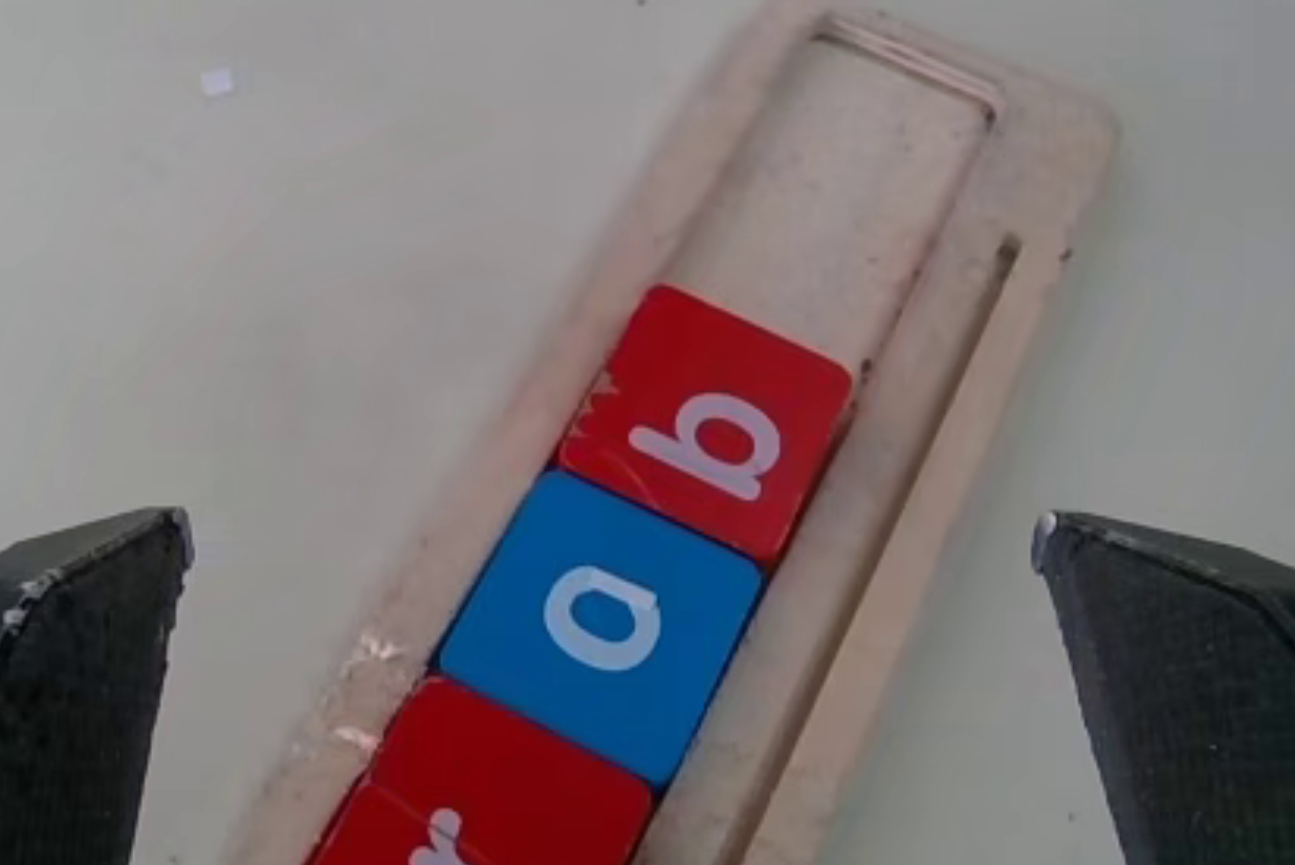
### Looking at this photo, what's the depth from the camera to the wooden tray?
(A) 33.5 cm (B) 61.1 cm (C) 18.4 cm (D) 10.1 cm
C

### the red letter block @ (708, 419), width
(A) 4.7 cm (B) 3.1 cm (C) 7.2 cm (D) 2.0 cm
B

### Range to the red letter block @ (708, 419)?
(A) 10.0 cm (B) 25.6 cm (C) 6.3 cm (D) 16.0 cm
D

